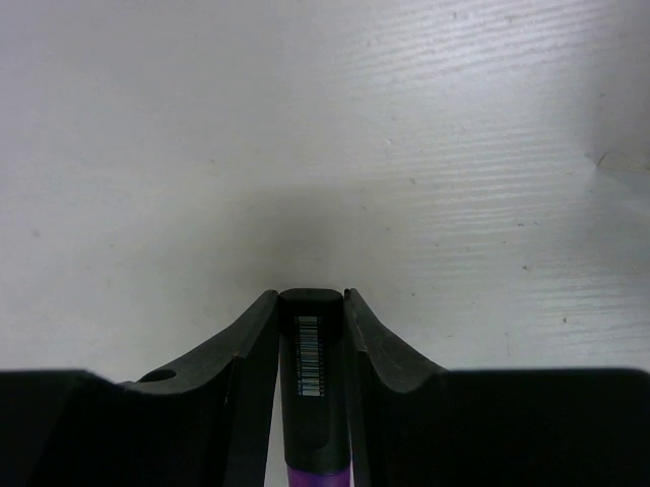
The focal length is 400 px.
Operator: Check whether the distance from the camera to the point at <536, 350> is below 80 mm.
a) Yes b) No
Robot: b)
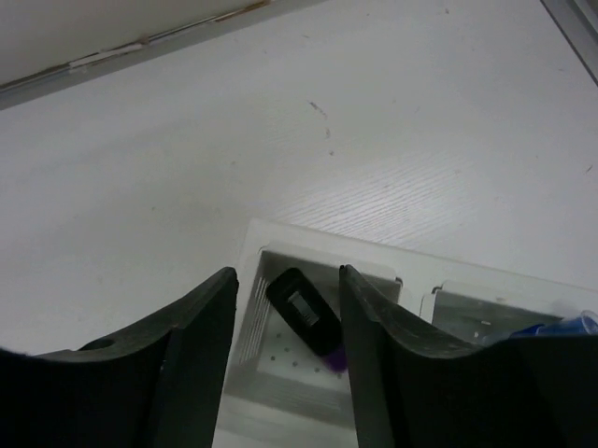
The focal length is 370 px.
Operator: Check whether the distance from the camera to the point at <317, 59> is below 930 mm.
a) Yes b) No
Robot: a)
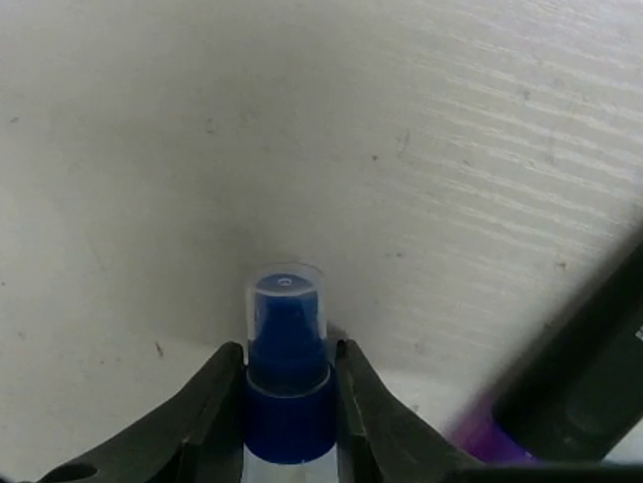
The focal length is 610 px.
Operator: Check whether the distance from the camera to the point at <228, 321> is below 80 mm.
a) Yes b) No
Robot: b)
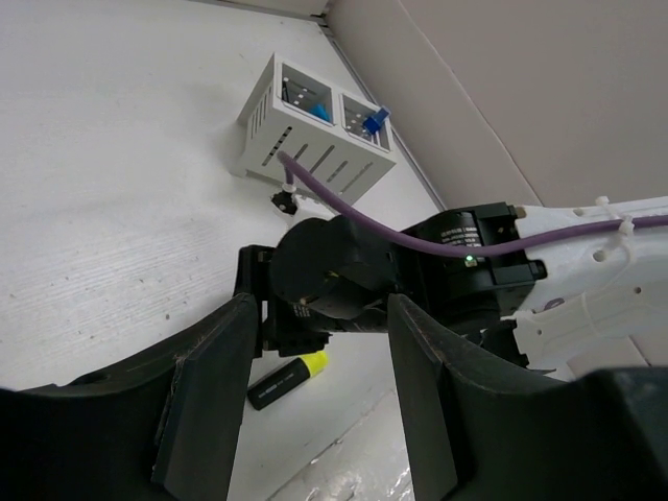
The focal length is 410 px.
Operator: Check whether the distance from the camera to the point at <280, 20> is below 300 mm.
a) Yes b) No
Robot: b)
